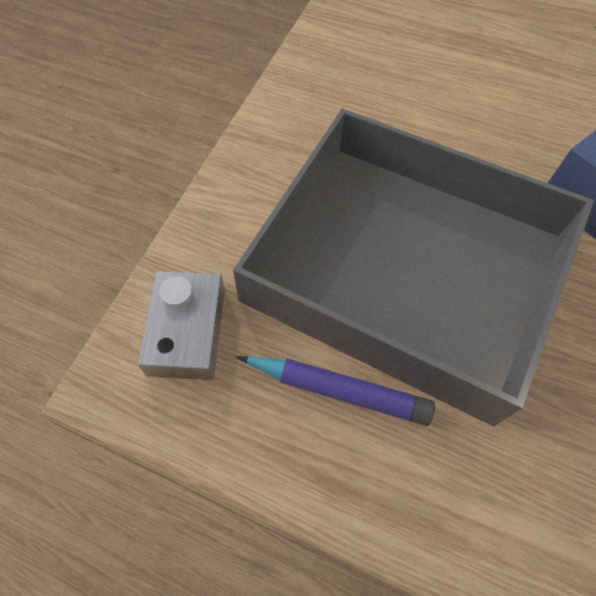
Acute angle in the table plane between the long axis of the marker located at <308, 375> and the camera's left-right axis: 16°
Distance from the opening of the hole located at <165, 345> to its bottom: 19 millimetres
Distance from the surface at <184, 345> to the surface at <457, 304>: 186 millimetres
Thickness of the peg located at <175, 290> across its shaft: 21 millimetres
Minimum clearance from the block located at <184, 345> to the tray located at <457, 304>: 11 millimetres
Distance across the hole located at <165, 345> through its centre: 11 millimetres
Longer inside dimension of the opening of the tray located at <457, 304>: 175 millimetres
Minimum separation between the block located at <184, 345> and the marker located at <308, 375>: 14 millimetres
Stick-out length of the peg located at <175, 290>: 6 millimetres
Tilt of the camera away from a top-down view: 27°
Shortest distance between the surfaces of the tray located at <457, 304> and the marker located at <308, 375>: 6 millimetres
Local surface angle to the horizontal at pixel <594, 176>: 90°
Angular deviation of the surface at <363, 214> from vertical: 90°
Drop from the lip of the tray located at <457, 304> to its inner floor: 40 millimetres
